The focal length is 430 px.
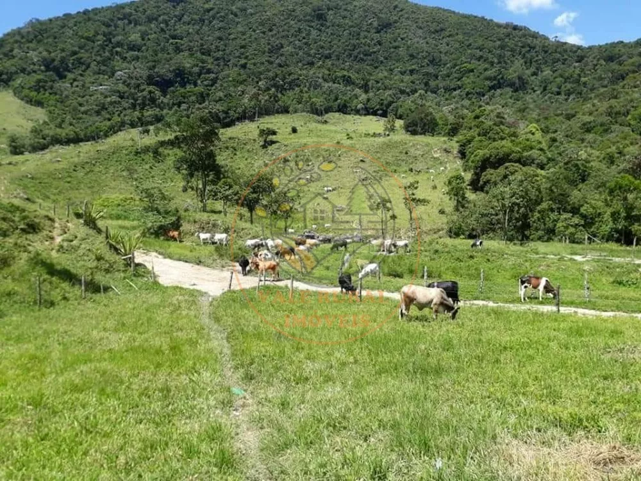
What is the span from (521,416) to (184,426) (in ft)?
17.3

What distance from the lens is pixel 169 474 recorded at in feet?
18.3

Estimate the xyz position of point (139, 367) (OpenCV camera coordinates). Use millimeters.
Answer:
(-4061, 2854, 9742)

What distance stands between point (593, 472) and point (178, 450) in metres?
5.32

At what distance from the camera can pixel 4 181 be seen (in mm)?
33906

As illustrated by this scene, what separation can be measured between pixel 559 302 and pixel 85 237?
24.5 meters

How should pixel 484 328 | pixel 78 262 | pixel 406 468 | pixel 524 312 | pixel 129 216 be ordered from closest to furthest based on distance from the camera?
pixel 406 468, pixel 484 328, pixel 524 312, pixel 78 262, pixel 129 216

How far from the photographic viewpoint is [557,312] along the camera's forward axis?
17.1 m

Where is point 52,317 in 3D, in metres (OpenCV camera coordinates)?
(-9.50, 2.73, 15.38)

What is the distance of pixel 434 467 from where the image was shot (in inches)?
212

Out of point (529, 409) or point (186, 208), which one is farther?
point (186, 208)

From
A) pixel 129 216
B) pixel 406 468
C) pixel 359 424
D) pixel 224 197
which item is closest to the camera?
pixel 406 468

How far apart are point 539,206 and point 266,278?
138ft

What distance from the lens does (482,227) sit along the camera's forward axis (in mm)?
54000

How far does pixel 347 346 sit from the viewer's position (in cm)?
1122

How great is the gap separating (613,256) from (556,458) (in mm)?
40415

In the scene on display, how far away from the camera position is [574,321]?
14336mm

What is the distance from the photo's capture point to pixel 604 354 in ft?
33.4

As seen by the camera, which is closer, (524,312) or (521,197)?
(524,312)

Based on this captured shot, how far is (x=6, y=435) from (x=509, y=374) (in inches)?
344

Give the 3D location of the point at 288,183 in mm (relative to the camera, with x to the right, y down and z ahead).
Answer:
(-764, -1339, 10250)

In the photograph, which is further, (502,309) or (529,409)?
(502,309)

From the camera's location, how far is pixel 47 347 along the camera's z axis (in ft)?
37.7
